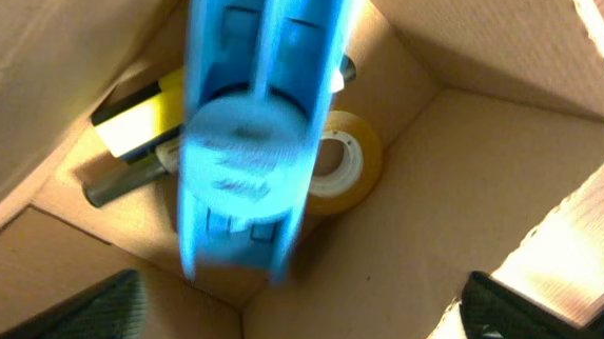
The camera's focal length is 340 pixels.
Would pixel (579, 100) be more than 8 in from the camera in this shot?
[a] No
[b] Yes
a
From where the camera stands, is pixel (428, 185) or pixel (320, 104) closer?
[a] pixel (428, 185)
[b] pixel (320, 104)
b
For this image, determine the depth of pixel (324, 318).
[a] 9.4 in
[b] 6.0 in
b
